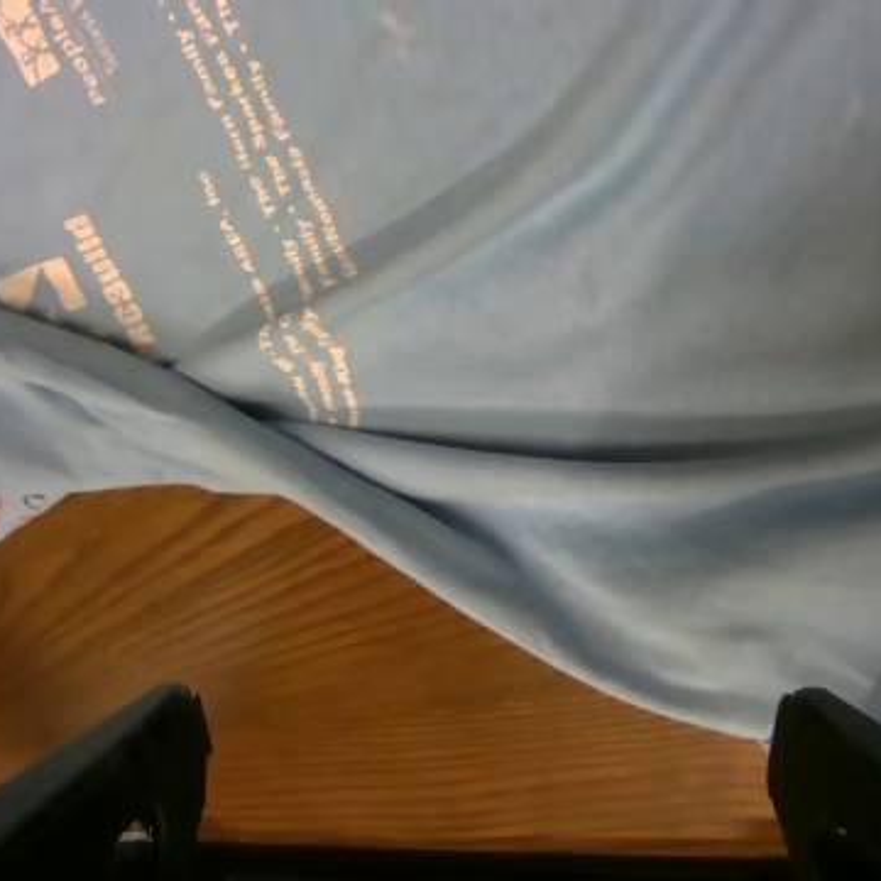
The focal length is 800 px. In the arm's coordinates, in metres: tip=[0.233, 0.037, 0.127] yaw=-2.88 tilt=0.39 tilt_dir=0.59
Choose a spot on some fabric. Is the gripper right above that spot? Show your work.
Fabric: pixel (725, 314)
Going straight down, the gripper lands at: (684, 311)
Offset right in the picture ≈ 0.010 m
Offset up in the picture ≈ 0.000 m
Picture right, in the arm's axes = (cos(yaw), sin(yaw)) = (cos(-2.88), sin(-2.88)) = (-0.966, -0.259)
Picture up, in the arm's axes = (-sin(yaw), cos(yaw)) = (0.259, -0.966)
Move = offset right * picture right + offset up * picture up = 0.010 * (-0.966, -0.259) + 0.000 * (0.259, -0.966) = (-0.010, -0.003) m
Target = tip + move = (0.233, 0.037) + (-0.010, -0.003) = (0.223, 0.034) m
Length of the move = sqrt((-0.010)^2 + (-0.003)^2) = 0.010 m
Lined up (within 0.02 m)? 0.010 < 0.02, so yes
